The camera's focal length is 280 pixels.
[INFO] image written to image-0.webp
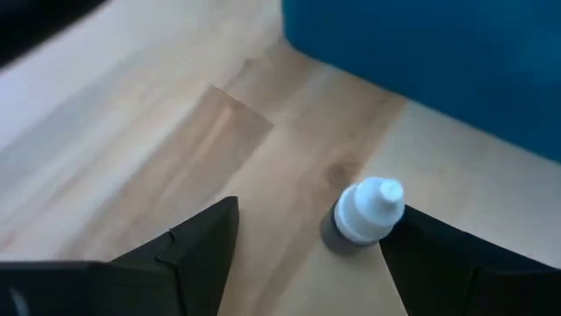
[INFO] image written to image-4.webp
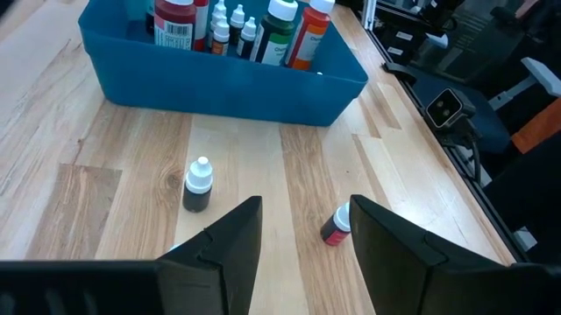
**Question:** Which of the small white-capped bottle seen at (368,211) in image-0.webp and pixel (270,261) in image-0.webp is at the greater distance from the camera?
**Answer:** pixel (270,261) in image-0.webp

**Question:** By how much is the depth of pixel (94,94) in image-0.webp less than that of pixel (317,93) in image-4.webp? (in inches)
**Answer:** 5.6

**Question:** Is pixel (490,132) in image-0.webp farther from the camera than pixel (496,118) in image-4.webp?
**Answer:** no

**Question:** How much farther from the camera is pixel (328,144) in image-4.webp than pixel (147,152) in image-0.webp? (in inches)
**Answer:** 7.5

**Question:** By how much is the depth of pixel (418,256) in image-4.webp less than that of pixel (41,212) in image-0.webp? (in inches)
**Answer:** 2.0

